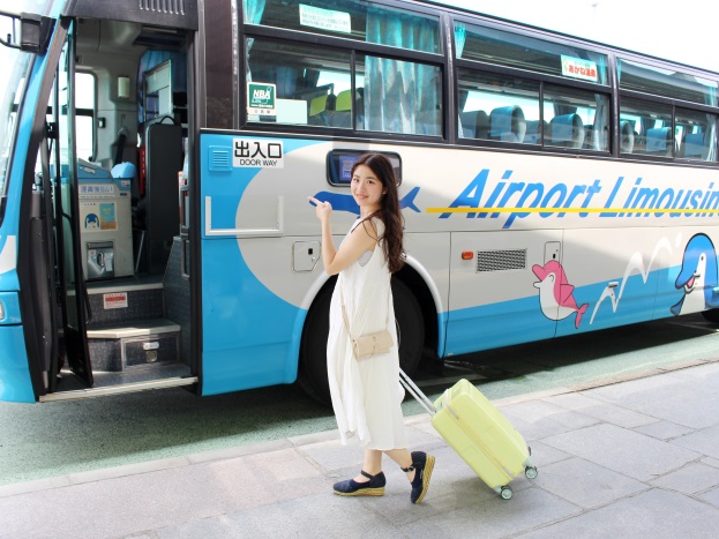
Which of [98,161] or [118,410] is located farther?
[98,161]

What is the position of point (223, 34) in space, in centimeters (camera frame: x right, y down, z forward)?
(-86, -149, 448)

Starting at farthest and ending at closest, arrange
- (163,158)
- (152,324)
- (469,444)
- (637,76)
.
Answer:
(637,76), (163,158), (152,324), (469,444)

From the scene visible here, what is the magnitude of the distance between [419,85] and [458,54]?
461mm

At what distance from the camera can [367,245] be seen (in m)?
3.50

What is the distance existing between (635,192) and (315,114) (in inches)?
147

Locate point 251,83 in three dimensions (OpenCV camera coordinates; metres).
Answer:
(-0.71, -1.21, 4.62)

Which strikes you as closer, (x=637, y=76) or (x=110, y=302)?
(x=110, y=302)

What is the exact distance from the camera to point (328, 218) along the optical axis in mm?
3549

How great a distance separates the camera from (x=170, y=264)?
16.8 feet

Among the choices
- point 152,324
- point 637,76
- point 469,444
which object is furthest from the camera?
point 637,76

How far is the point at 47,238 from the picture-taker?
4.28m

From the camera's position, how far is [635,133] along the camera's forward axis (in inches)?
278

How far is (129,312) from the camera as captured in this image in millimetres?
5113

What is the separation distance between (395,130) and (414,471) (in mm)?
2642

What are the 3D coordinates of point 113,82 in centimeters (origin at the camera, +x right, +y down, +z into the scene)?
(-222, -169, 642)

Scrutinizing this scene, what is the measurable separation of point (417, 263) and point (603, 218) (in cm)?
236

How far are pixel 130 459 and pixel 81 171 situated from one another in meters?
2.48

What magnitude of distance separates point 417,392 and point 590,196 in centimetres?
335

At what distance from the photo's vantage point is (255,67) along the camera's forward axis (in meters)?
4.63

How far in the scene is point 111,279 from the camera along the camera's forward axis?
5618 mm

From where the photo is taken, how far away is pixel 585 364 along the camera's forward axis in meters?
7.24

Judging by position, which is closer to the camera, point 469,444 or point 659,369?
point 469,444
